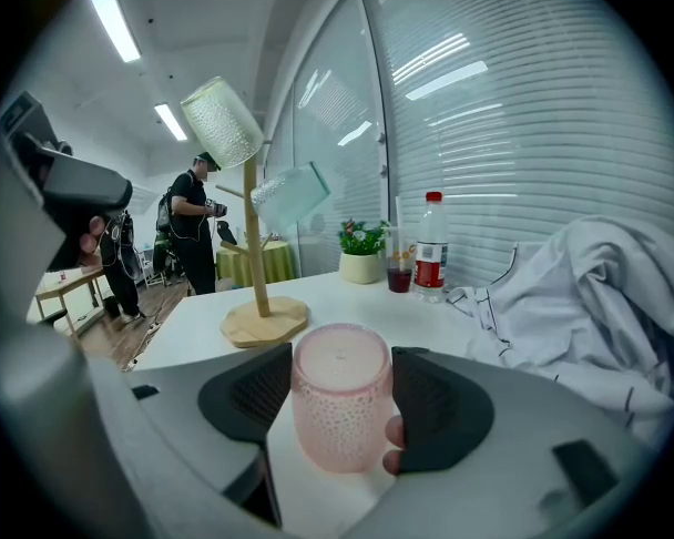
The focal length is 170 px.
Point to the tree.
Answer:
[253,248]

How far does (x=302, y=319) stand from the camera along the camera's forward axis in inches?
10.79

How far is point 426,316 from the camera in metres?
0.28

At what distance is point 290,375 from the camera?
0.09 m

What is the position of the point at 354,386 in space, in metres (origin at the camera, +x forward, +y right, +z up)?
(0.076, 0.009, -0.060)

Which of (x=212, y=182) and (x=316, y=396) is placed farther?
(x=212, y=182)

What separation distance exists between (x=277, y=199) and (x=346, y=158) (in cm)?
58.6

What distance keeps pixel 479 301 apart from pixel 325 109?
1.09 m

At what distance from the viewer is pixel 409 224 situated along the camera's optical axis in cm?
46.0

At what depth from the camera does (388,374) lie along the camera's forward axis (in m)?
0.08

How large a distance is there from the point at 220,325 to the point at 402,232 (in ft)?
1.30

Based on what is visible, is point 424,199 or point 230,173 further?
point 230,173

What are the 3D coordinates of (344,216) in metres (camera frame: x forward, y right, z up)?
(0.754, 0.033, 0.244)

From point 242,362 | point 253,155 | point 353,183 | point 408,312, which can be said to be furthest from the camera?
point 353,183

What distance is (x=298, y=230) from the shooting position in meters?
1.44

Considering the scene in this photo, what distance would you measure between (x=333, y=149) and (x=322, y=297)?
0.74 meters

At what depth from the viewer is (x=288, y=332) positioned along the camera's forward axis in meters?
0.24

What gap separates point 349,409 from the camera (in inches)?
2.85

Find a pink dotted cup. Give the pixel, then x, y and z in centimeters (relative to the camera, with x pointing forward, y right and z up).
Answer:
[340,396], at (7.3, 0.2, -6.4)
